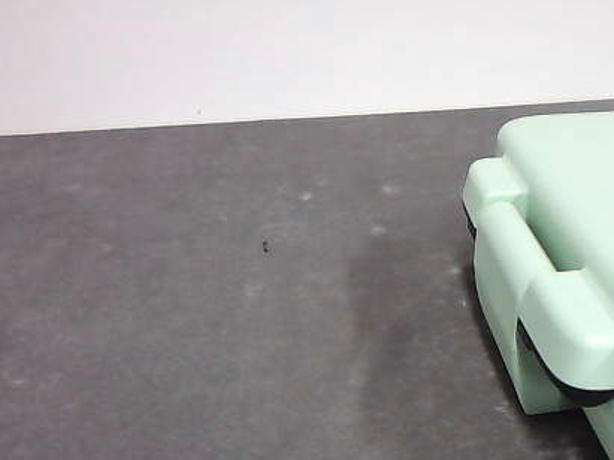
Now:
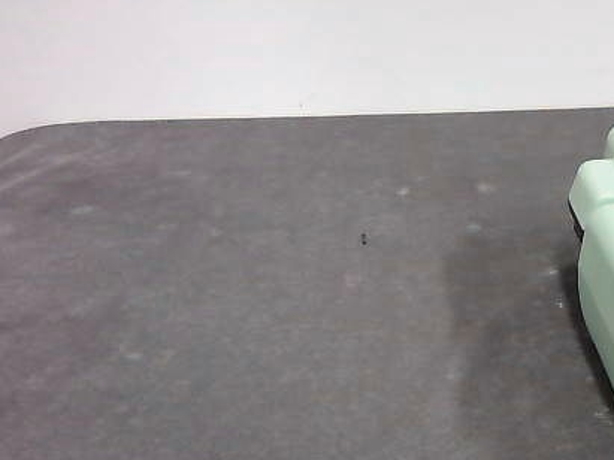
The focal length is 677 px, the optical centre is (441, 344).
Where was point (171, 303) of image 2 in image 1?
[58, 324]
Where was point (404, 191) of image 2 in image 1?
[306, 196]
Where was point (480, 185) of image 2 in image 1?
[384, 187]
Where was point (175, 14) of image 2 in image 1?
[58, 22]
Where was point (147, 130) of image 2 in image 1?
[35, 144]
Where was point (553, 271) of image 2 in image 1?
[457, 269]
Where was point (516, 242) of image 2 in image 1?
[419, 243]
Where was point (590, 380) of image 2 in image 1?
[492, 375]
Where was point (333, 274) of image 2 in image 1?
[233, 284]
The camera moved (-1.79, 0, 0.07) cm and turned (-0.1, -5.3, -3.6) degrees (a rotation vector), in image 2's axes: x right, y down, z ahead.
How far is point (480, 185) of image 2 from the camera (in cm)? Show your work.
Same point in image 1: (384, 187)
Lens distortion: small
With the camera's turn undone = (384, 187) rotated by (0.1, 5.3, 3.6) degrees = (457, 185)
Parallax in x = 457 - 480 = -23 px
Pixels from centre = 457 - 441 = 16 px
Depth = (focal length * move right - pixels from centre * move ahead) / parallax = (677 * (-1.79) - 16 * 0.07) / (-23) = (-1211.83 - 1.12) / (-23) = -1212.95 / (-23) = 52.7 cm
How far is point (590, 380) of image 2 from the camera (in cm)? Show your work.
Same point in image 1: (492, 375)
Lens distortion: small
With the camera's turn undone = (492, 375) rotated by (0.1, 5.3, 3.6) degrees = (554, 379)
Parallax in x = 554 - 590 = -36 px
Pixels from centre = 554 - 441 = 113 px
Depth = (focal length * move right - pixels from centre * move ahead) / parallax = (677 * (-1.79) - 113 * 0.07) / (-36) = (-1211.83 - 7.91) / (-36) = -1219.74 / (-36) = 33.9 cm
